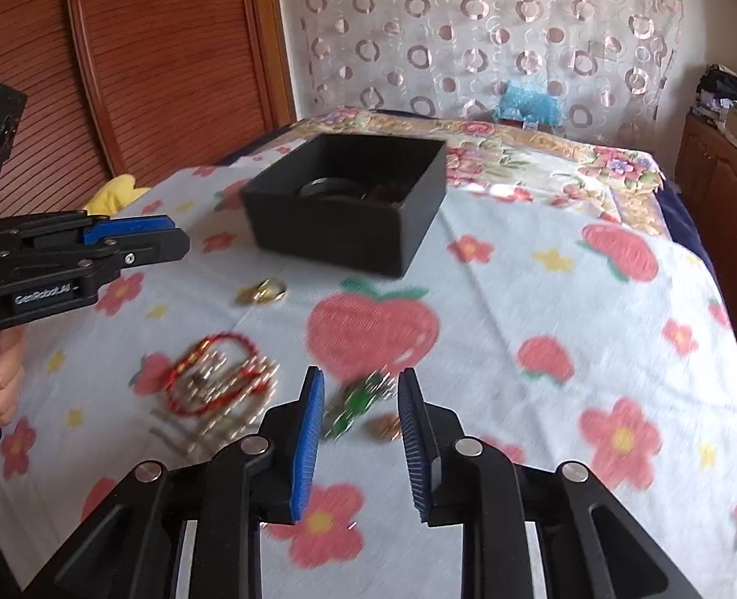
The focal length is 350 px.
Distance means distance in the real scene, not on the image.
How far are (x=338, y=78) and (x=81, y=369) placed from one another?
7.425ft

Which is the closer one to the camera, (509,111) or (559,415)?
(559,415)

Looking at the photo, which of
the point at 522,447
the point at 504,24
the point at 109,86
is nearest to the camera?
the point at 522,447

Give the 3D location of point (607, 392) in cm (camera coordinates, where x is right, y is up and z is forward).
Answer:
(13.3, -5.3, 15.9)

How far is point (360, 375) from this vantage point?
0.615 feet

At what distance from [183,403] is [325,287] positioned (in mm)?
122

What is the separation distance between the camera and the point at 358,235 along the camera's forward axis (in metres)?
0.226

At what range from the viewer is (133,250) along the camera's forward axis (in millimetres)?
150

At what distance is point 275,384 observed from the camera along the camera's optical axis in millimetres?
187

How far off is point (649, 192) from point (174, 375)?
1285 millimetres

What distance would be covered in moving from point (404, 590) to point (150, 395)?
7.02 inches

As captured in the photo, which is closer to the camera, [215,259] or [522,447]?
[522,447]

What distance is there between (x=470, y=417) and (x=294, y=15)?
246.1 cm

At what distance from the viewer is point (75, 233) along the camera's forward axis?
0.510 feet

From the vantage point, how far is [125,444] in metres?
0.158

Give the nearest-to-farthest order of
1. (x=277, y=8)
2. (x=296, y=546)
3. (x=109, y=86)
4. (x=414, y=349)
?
(x=296, y=546), (x=414, y=349), (x=109, y=86), (x=277, y=8)

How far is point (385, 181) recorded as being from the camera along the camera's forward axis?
0.315 meters

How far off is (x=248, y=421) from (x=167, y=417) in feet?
0.177

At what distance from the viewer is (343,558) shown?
0.119 m

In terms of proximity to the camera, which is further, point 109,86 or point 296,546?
point 109,86

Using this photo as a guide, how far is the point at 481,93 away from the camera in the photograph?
1.698 m

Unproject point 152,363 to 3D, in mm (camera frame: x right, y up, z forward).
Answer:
(-145, -43, 202)

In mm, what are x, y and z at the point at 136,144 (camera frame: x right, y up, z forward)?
(-657, 439, 772)
